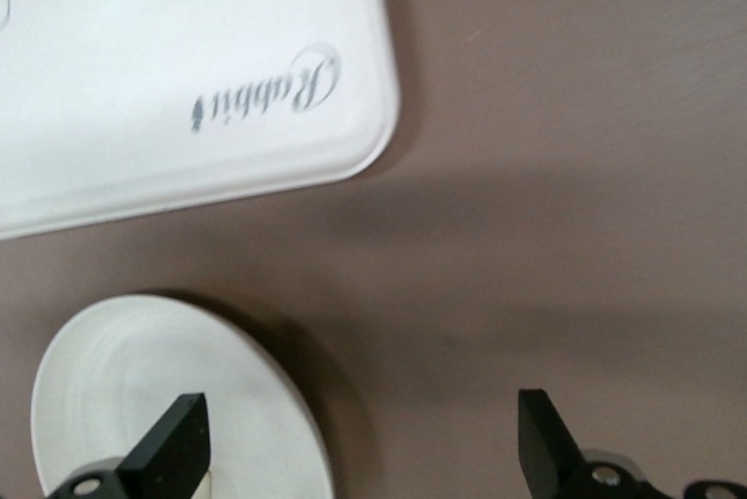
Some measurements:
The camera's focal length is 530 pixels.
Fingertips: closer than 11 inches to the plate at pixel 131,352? Yes
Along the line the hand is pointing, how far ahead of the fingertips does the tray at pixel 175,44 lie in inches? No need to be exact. 4 inches
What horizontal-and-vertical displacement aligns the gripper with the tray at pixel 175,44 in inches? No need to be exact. Left 4 inches, up 5 inches
